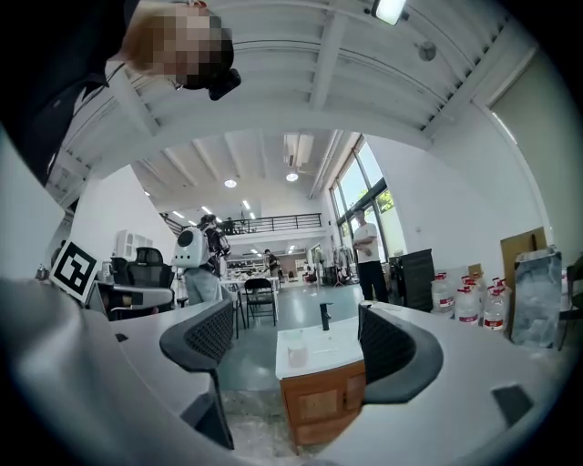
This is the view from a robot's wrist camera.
The surface at (330,143) sits 4.0 m from the camera.
The depth of the surface at (362,123) is 1.2 m.
The distance separating the surface at (395,230) and the surface at (245,110) is roughly 3.6 m.
From the lens, the surface at (395,230) is about 2.8 m away.
